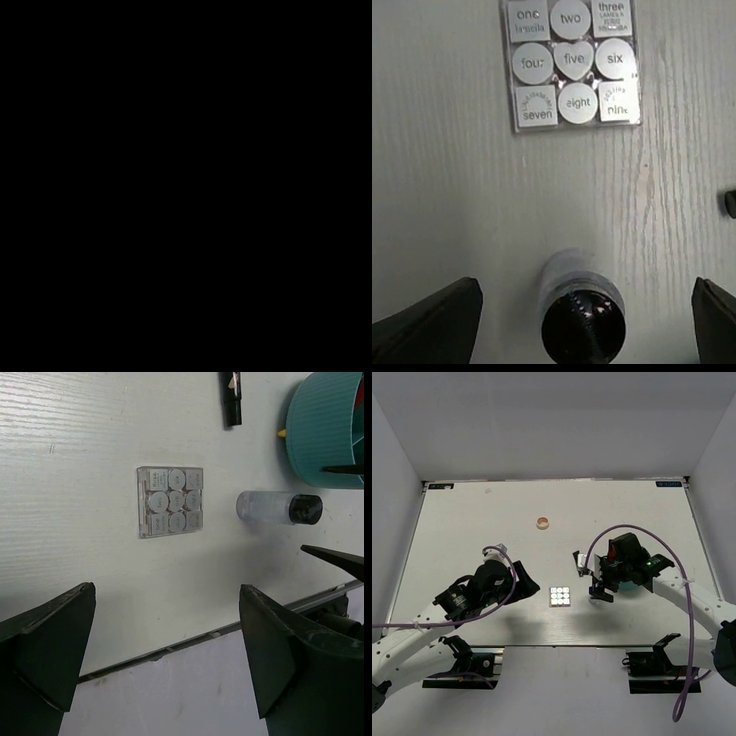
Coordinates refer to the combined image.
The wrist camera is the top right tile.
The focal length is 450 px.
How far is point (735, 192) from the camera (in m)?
0.236
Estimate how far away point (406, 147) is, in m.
0.225
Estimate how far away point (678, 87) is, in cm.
23.8
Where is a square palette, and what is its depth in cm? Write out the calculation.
Pixel: (572, 57)
Edge pixels: (505, 60), (637, 53)
Apparent span = √((637 − 505)² + (60 − 53)²) = 132 px
Real span ≈ 6.6 cm
Distance from the camera = focal length × real span / apparent span = 450 × 6.6 / 132 = 22.5 cm
